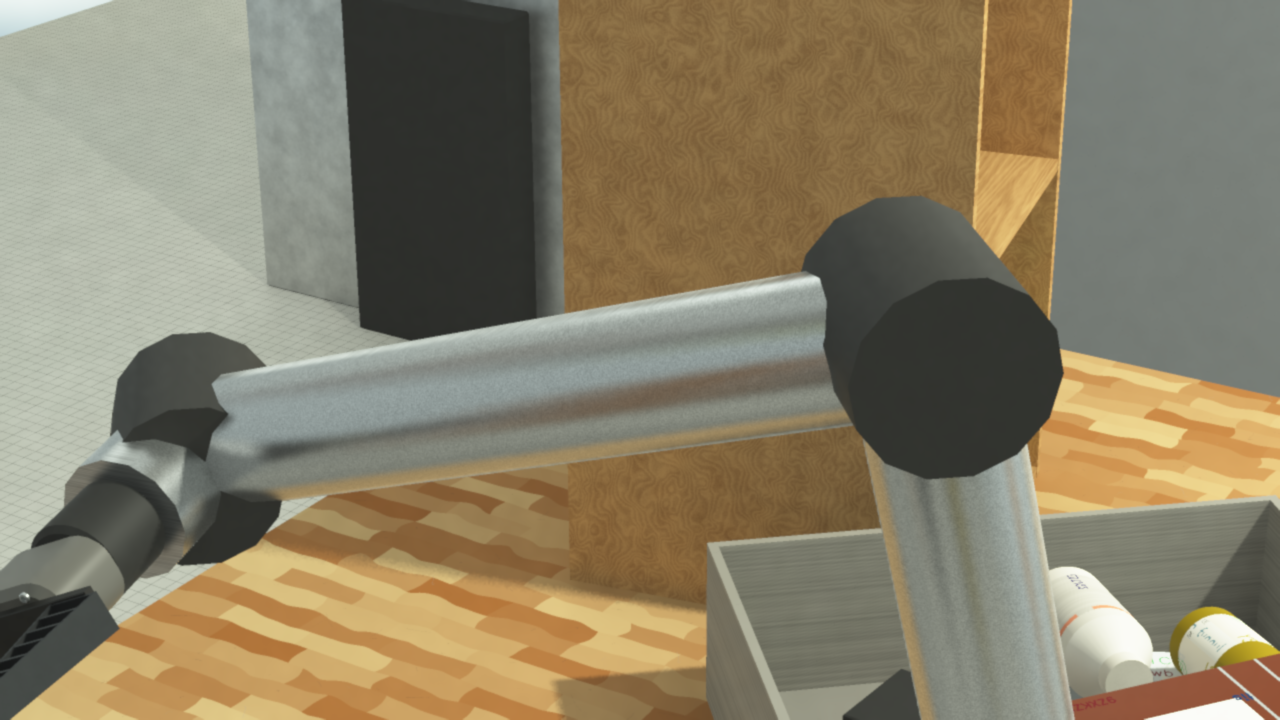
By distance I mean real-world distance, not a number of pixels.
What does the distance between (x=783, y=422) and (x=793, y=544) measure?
0.61 meters

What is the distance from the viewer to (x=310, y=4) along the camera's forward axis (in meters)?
4.41

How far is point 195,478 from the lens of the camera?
3.682 feet

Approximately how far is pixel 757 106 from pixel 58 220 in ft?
12.33

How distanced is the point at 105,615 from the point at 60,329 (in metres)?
3.63

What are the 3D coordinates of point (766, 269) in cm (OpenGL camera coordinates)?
(8.6, 6.2, -161.0)

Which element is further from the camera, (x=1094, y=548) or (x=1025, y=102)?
(x=1025, y=102)

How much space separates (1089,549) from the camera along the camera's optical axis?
1.61 meters

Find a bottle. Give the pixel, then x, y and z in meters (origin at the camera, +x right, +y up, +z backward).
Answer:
(1098,636), at (0.280, -0.169, -1.436)

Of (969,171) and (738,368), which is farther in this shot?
(969,171)

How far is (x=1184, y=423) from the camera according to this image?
2013mm

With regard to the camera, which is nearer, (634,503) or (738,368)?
(738,368)

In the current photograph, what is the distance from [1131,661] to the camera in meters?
1.41

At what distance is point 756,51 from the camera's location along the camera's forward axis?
155.2 centimetres

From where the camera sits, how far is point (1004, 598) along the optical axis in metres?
0.97

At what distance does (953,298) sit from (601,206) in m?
0.76

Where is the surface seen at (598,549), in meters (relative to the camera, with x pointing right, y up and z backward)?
(-0.031, -0.141, -1.749)

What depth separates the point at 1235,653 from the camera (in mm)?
1423
